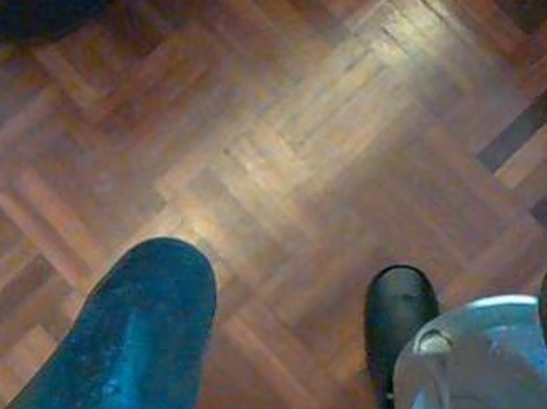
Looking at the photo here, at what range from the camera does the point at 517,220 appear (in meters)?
0.634

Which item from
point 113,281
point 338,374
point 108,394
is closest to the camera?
point 108,394

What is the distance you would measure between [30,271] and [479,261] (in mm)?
439

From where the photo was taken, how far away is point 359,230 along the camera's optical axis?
2.124 ft

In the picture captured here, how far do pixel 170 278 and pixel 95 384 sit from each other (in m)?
0.023

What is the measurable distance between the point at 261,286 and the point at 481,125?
0.268 meters

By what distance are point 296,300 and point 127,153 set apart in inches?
8.76

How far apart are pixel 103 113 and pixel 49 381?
0.650 m

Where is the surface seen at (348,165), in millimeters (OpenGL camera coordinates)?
(73, 38, -658)

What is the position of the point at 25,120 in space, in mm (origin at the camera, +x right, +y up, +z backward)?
(-248, 83, -697)

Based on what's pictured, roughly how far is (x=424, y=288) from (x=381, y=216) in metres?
0.081

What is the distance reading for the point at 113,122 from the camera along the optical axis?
687 millimetres

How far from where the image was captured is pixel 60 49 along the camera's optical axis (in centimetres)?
70.3

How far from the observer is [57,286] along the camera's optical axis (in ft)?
2.190

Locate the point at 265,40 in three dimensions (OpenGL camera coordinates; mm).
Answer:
(-9, 164, -683)

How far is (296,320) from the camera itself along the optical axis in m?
0.640

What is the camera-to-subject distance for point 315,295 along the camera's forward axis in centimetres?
64.2

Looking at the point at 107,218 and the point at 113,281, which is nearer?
the point at 113,281

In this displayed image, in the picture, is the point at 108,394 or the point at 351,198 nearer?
the point at 108,394

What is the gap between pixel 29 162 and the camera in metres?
0.690

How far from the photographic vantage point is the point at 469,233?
25.08 inches

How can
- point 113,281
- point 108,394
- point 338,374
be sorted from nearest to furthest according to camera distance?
point 108,394, point 113,281, point 338,374
